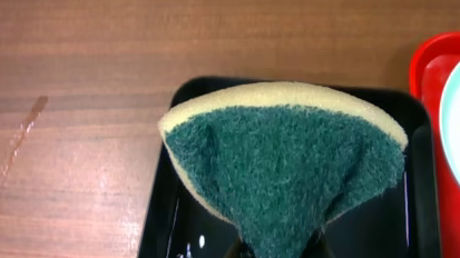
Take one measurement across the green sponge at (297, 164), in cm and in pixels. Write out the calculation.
Actual span ≈ 3.9 cm
Edges: (223, 90), (344, 211)
Apparent span = √((344 - 223)² + (211 - 90)²) = 171 px
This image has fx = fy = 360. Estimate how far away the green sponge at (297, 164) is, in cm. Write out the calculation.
Distance from the camera = focal length × actual span / apparent span = 360 × 3.9 / 171 = 8.2 cm
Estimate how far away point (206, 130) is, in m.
0.077
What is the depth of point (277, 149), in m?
0.075
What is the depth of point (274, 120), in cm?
7.5
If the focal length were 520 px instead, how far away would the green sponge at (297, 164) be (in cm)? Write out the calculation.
Distance from the camera = focal length × actual span / apparent span = 520 × 3.9 / 171 = 11.9 cm
